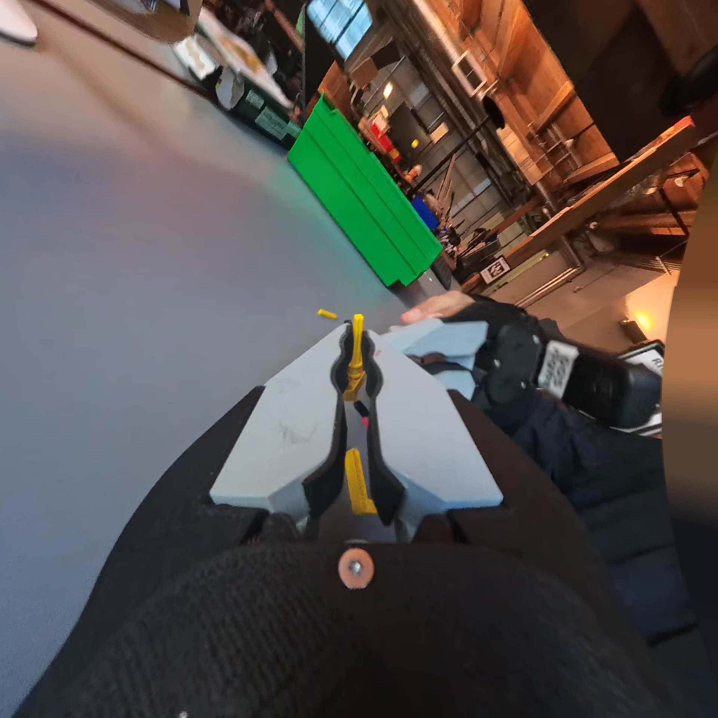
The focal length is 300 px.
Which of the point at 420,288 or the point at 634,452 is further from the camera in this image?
the point at 420,288

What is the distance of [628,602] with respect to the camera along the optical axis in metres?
0.251

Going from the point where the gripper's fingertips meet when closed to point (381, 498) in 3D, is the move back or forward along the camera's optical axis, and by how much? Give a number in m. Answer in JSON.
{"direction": "back", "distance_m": 0.076}

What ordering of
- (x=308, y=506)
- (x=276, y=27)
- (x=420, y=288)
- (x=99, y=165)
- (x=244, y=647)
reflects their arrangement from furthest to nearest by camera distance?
(x=276, y=27), (x=420, y=288), (x=99, y=165), (x=308, y=506), (x=244, y=647)

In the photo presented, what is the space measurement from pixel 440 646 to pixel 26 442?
12.8 cm

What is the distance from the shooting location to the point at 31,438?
0.315 feet

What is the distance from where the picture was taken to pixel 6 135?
146mm

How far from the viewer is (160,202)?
0.668 feet

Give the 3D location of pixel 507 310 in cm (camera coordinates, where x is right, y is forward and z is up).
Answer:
(11.1, 22.6, 3.7)

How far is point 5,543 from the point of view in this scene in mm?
81

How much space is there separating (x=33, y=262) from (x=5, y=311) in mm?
28

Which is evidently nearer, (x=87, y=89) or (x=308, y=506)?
(x=308, y=506)

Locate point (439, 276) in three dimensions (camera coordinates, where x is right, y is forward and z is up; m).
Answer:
(0.299, 1.121, 0.306)

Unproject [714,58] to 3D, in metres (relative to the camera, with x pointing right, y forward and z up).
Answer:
(2.665, 2.261, 2.252)

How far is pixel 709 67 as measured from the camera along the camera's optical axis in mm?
2298

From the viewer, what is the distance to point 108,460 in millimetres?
107

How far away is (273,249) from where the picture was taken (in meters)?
0.287

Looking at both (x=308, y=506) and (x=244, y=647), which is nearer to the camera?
(x=244, y=647)

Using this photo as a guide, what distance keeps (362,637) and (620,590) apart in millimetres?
350

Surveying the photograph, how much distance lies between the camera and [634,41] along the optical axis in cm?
268.1

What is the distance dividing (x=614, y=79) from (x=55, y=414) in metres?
4.519

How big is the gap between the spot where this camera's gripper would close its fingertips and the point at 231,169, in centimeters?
27.6

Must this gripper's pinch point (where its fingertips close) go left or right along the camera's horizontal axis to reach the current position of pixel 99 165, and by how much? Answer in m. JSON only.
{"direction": "left", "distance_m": 0.155}

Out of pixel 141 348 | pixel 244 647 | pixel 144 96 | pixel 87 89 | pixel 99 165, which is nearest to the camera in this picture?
pixel 244 647

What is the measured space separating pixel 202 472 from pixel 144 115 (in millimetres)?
319

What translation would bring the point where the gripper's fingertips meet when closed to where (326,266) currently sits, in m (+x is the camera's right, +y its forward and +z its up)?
(-0.039, 0.212, 0.097)

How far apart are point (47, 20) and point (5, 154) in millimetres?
181
